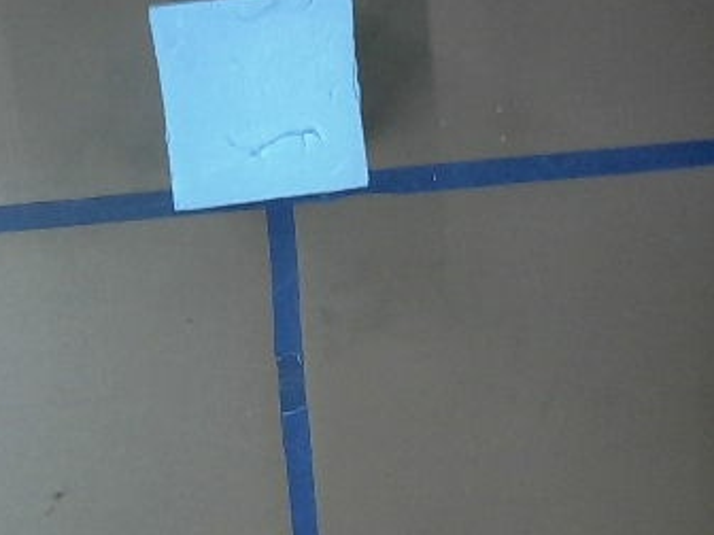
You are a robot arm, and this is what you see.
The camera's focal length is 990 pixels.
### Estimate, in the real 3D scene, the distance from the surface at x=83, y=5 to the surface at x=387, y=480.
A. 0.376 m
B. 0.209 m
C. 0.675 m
B

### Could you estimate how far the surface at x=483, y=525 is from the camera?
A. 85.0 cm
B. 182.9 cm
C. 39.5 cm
C

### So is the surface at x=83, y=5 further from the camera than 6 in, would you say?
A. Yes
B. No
A

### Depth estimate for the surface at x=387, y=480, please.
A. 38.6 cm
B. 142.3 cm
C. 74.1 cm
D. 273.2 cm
A

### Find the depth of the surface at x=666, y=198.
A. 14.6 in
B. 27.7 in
A

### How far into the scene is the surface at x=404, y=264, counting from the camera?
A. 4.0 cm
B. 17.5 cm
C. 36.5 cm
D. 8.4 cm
C

